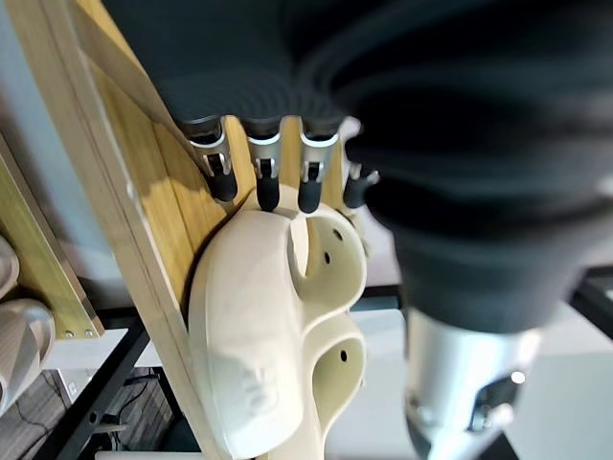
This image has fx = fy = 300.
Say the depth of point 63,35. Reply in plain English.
It's 87 millimeters away.

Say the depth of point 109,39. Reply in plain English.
It's 98 millimeters away.

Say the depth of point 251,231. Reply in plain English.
It's 171 millimeters away.

